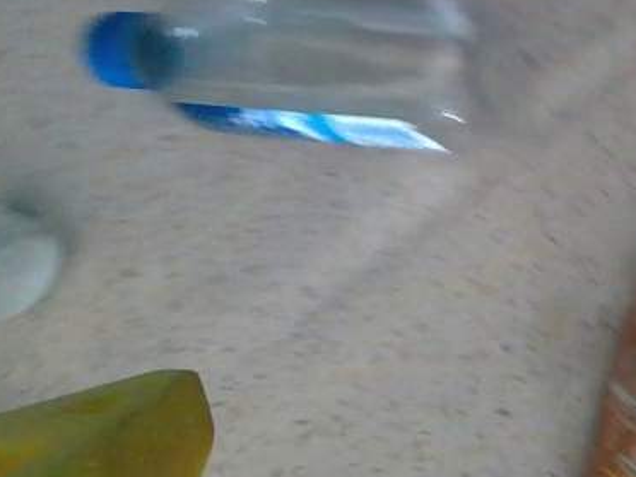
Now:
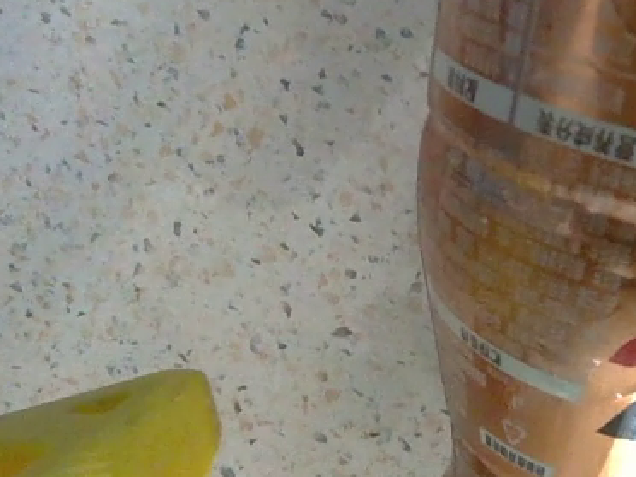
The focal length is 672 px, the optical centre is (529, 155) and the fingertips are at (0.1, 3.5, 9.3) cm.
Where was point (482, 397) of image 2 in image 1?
[628, 436]
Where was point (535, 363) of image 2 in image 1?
out of view
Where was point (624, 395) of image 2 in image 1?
out of view
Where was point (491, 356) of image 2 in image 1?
out of view
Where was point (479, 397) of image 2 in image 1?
[626, 436]
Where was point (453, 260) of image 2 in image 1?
out of view
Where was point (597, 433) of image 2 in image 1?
out of view
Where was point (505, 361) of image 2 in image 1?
out of view
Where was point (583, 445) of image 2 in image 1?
out of view
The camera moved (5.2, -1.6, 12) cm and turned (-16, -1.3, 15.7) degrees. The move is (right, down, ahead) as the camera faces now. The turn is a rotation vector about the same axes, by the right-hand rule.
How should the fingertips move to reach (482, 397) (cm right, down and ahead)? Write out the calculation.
Same point in image 1: (628, 436)
Lens distortion: small
With the camera's turn undone = (628, 436) rotated by (16, 1.3, -15.7) degrees = (680, 201)
Shift in x = 680 − 482 = 198 px
Pixels from centre = 680 − 529 = 151 px
Depth = (focal length × move right − pixels from centre × move ahead) / shift = (672 × 5.2 − 151 × 12) / 198 = (3494.4 − 1812) / 198 = 1682.4 / 198 = 8.5 cm
Right of the camera = (x − centre x) × depth / focal length = (482 − 529) × 8.5 / 672 = -0.6 cm
Down from the camera = (y − centre y) × depth / focal length = (397 − 155) × 8.5 / 672 = 3.1 cm
Offset = (right, down, depth) − fingertips = (-0.6, 3.1, 8.5) − (0.1, 3.5, 9.3) = (-0.7, -0.4, -0.8) cm
Between the fingers? yes
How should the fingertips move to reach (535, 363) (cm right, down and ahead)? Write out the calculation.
Same point in image 1: out of view, so can't triangulate
Estimated depth ≈ 7.5 cm
Right of the camera = (x − centre x) × depth / focal length = (535 − 529) × 7.5 / 672 = 0.1 cm
Down from the camera = (y − centre y) × depth / focal length = (363 − 155) × 7.5 / 672 = 2.3 cm
Offset = (right, down, depth) − fingertips = (0.1, 2.3, 7.5) − (0.1, 3.5, 9.3) = (0.0, -1.2, -1.8) cm
Between the fingers? no
